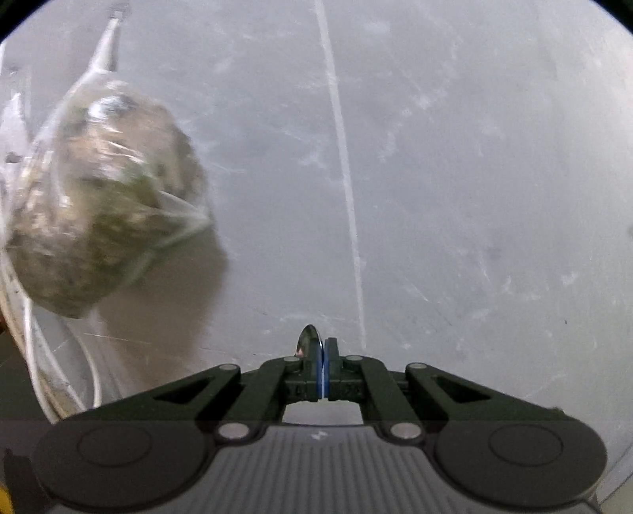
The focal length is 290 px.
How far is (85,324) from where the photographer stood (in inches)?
16.95

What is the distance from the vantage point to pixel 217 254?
0.310 meters

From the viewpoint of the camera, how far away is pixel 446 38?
18.8 centimetres

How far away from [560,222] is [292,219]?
279 millimetres

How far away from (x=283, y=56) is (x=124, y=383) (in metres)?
0.625

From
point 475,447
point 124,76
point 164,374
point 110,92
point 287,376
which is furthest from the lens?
point 164,374

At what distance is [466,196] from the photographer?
238 mm

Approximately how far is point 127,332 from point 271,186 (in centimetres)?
35.2

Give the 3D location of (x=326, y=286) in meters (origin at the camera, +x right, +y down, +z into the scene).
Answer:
(0.007, 0.016, 0.299)

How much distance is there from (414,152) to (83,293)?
13.74 inches

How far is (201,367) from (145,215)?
258 millimetres

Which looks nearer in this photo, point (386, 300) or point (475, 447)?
point (475, 447)

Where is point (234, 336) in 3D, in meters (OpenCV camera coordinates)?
(-0.108, 0.084, 0.351)

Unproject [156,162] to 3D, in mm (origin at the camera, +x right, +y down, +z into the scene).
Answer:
(-137, -90, 205)

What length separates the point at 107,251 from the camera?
8.25 inches

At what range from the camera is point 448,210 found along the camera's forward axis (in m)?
0.247

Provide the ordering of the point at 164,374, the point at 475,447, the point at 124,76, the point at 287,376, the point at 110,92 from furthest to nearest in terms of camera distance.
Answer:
1. the point at 164,374
2. the point at 124,76
3. the point at 110,92
4. the point at 287,376
5. the point at 475,447

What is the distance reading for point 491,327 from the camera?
28.0cm

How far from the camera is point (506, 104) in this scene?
19.7 centimetres

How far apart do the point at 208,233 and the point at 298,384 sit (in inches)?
10.01

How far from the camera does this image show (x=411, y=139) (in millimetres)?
232

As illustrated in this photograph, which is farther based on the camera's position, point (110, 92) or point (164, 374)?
point (164, 374)

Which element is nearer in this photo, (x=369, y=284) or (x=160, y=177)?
(x=160, y=177)
